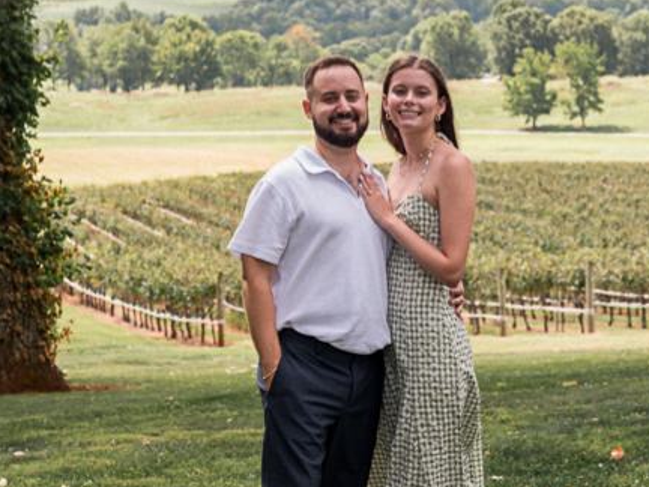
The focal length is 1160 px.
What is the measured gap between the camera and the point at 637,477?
6974 millimetres

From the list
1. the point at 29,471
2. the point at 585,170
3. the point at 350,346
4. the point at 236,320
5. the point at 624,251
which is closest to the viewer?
the point at 350,346

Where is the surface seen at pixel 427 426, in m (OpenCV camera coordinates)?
(0.33, 0.58, 3.70)

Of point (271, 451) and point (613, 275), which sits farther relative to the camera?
point (613, 275)

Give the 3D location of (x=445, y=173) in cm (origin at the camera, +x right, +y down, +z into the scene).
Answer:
(39, -23, 371)

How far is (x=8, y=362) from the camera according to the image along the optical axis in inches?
533

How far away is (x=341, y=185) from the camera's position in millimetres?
3697

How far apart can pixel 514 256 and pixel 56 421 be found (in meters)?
26.5

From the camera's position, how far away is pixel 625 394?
1063 centimetres

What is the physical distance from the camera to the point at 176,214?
49715mm

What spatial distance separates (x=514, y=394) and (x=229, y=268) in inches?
913

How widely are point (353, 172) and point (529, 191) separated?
51.5 m

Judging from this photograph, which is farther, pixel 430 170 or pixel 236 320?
pixel 236 320

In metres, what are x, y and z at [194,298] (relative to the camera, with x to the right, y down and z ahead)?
(-3.29, 1.38, 29.64)

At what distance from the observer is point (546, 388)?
11.8 meters

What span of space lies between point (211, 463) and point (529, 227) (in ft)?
120

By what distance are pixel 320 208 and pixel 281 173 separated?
164mm

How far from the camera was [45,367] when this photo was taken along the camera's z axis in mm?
13683

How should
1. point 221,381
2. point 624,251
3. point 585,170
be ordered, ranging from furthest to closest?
point 585,170
point 624,251
point 221,381

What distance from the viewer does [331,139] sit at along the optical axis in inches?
146

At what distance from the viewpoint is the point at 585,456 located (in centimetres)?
773

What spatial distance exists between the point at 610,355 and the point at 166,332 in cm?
1563

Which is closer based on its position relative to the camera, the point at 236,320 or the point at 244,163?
the point at 236,320
